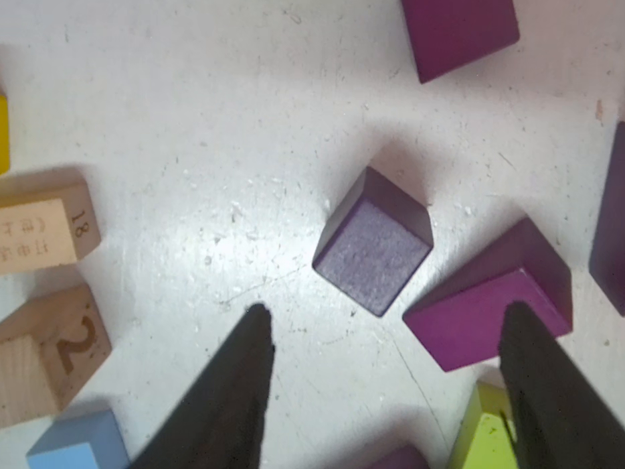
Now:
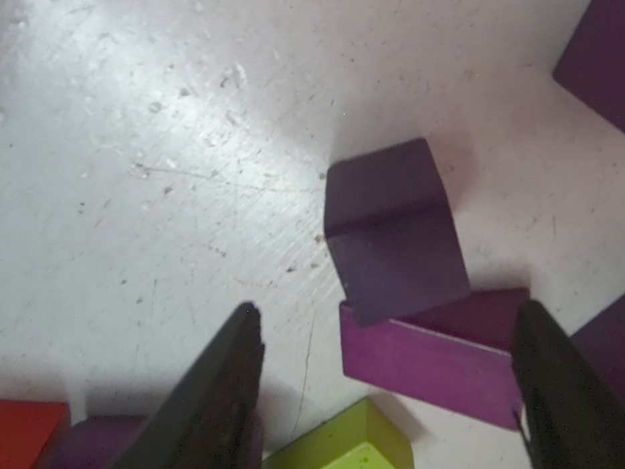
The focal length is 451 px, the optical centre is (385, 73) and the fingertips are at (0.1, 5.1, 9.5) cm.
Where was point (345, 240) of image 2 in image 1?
[325, 264]
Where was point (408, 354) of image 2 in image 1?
[462, 322]
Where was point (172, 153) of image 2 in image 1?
[233, 282]
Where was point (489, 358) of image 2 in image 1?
[509, 284]
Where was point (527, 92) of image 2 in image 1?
[409, 88]
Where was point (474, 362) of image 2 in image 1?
[501, 295]
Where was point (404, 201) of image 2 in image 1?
[345, 216]
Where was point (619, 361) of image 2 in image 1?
[622, 225]
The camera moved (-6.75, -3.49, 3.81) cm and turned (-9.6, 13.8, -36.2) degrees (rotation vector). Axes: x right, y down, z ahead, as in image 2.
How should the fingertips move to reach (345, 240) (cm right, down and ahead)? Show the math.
Same point in image 1: (325, 264)
Lens distortion: small
Without the rotation = (325, 264) rotated by (9.6, -13.8, 36.2) degrees = (135, 89)
Parallax in x = 135 − 345 = -210 px
Pixels from centre = 135 − 385 = -250 px
Depth = (focal length × move right − pixels from centre × move ahead) ÷ parallax = (451 × (-6.75) − (-250) × 3.81) ÷ (-210) = (-3044.25 − (-952.5)) ÷ (-210) = -2091.75 ÷ (-210) = 10.0 cm
Right of the camera ≈ -0.9 cm
Down from the camera ≈ 3.4 cm
From the fingertips = (right, down, depth) − fingertips = (-0.9, 3.4, 10.0) − (0.1, 5.1, 9.5) = (-1.0, -1.7, 0.5) cm
Would the fingertips close on that exact spot? maybe
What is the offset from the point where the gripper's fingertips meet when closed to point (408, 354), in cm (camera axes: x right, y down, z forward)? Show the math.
Same point in image 1: (462, 322)
Lens distortion: small
Without the rotation = (462, 322) rotated by (9.6, -13.8, 36.2) degrees = (226, 205)
Parallax in x = 226 − 408 = -182 px
Pixels from centre = 226 − 385 = -159 px
Depth = (focal length × move right − pixels from centre × move ahead) ÷ parallax = (451 × (-6.75) − (-159) × 3.81) ÷ (-182) = (-3044.25 − (-605.79)) ÷ (-182) = -2438.46 ÷ (-182) = 13.4 cm
Right of the camera ≈ 0.7 cm
Down from the camera ≈ 7.8 cm
From the fingertips = (right, down, depth) − fingertips = (0.7, 7.8, 13.4) − (0.1, 5.1, 9.5) = (0.6, 2.7, 3.9) cm
Would the fingertips close on that exact spot? no
